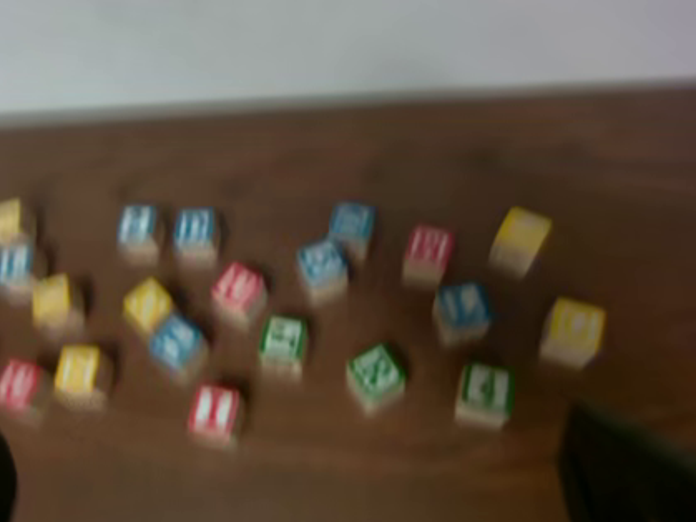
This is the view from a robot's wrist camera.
> If the gripper moves 5 inches in the direction it points, is it still short of the wooden cube near (577, 318), or not? Yes or no?
yes
> What's the camera's distance to the block near (525, 230) (inches)?
15.7 inches
> Where's the yellow-topped cube near (148, 301) relative to the claw, left or right?
left
> For alignment with the wooden cube near (577, 318), would you move the gripper left or right?
right
> Left or right: where is the block near (525, 230) relative to the jaws?
right
> What distance along the pointing axis separates the jaws from the yellow-topped cube near (148, 301) (inches)?
11.6 inches
